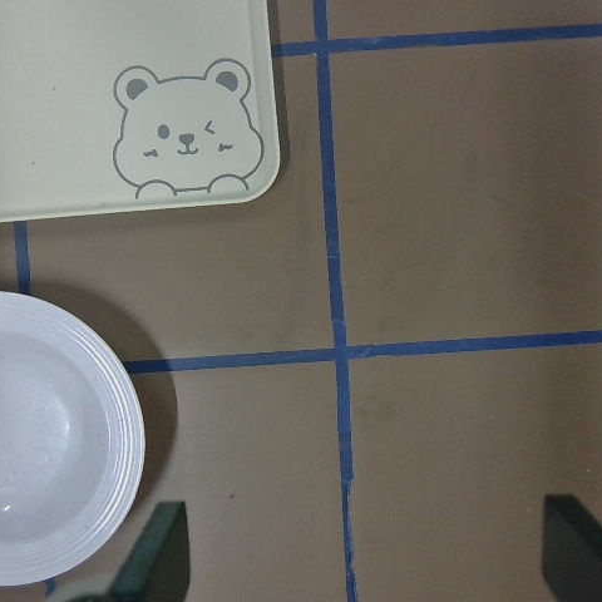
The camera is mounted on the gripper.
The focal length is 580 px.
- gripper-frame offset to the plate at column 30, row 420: 24 cm left; 7 cm down; 29 cm forward.
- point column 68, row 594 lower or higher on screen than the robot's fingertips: Lower.
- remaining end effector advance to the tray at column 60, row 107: 31 cm.
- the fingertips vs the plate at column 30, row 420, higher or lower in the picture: Lower.
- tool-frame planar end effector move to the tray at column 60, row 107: 21 cm left; 17 cm up.
